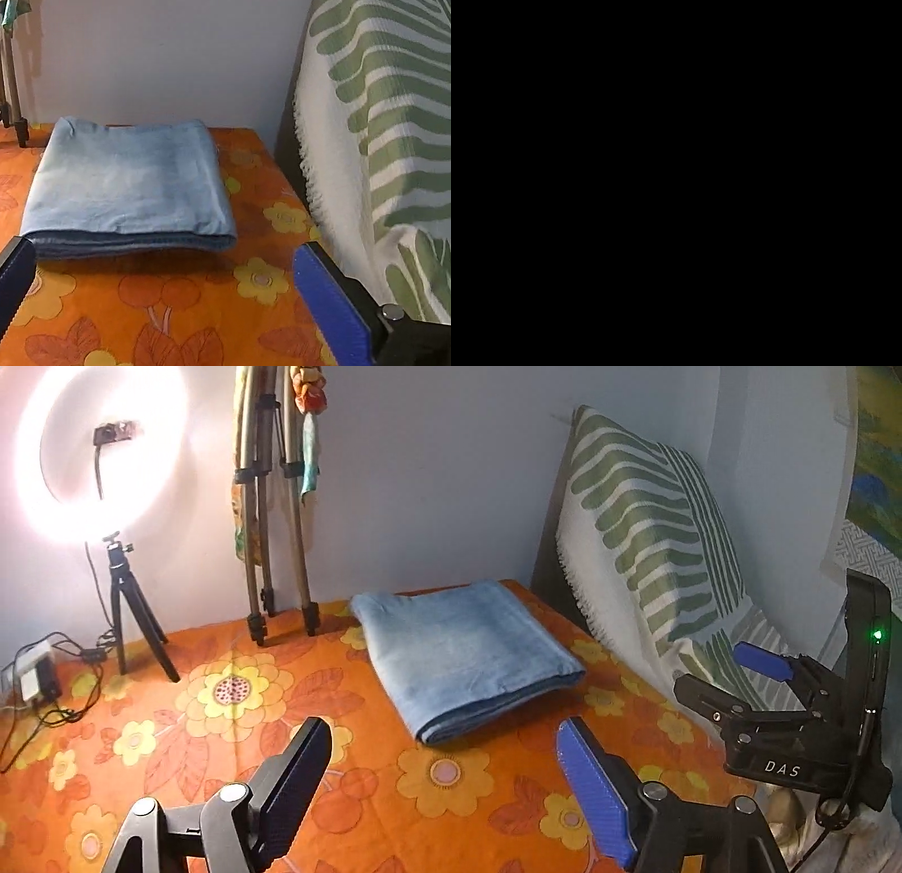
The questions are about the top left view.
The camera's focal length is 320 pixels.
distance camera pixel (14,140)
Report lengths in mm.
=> about 510 mm
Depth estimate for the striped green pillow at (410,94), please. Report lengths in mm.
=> about 380 mm
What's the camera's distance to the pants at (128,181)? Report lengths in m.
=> about 0.419 m
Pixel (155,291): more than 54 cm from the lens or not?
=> nope
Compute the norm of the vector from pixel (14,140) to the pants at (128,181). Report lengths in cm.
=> about 28.8 cm
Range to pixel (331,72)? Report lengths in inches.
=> about 19.5 in
